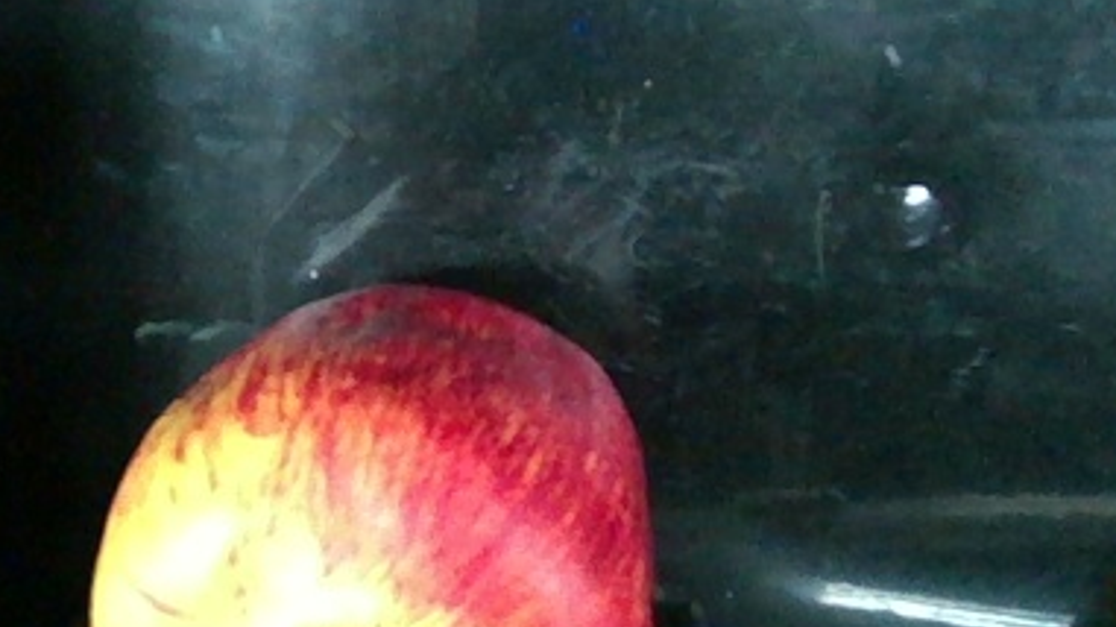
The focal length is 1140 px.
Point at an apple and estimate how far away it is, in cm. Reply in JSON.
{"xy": [376, 569], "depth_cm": 11.6}
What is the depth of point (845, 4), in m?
0.154
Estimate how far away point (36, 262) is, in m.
0.182
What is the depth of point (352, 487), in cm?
11.9
